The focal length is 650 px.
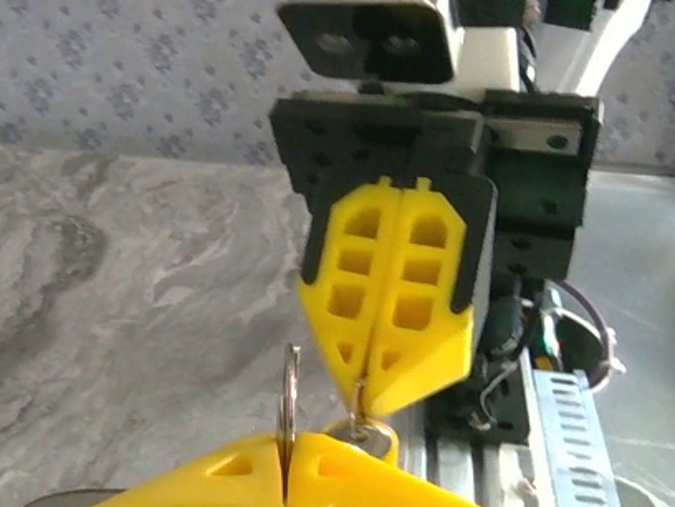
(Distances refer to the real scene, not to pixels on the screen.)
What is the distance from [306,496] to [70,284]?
1.753ft

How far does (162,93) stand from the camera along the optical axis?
78.1 cm

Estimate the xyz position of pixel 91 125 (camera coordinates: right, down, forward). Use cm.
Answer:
(-32.1, -16.8, 81.7)

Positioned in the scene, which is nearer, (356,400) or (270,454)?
(270,454)

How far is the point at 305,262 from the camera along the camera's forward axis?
193 mm

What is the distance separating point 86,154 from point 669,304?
618 mm

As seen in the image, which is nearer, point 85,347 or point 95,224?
point 85,347

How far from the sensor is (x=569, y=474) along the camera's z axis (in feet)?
1.440

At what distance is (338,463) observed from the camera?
0.082 m

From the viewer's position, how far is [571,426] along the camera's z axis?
47.0 centimetres

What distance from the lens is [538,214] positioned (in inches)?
8.67

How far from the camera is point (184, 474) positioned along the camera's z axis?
7.8cm

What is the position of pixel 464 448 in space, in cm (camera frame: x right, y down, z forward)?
(8.4, 13.1, 45.1)

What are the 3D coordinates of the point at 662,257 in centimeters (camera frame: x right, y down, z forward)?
(29.9, 0.3, 63.1)

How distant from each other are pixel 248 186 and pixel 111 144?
251 millimetres

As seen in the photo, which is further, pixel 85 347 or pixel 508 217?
pixel 85 347

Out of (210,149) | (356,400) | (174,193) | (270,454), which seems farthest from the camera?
(210,149)

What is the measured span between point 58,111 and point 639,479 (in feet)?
2.444

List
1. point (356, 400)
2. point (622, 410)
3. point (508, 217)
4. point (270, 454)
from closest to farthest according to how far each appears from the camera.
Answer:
point (270, 454) < point (356, 400) < point (508, 217) < point (622, 410)

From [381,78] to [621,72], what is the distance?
0.607m

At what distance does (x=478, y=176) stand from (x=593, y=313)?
1.316 feet

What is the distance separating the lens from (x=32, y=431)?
0.432m

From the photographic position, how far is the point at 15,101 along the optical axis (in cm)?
80.8
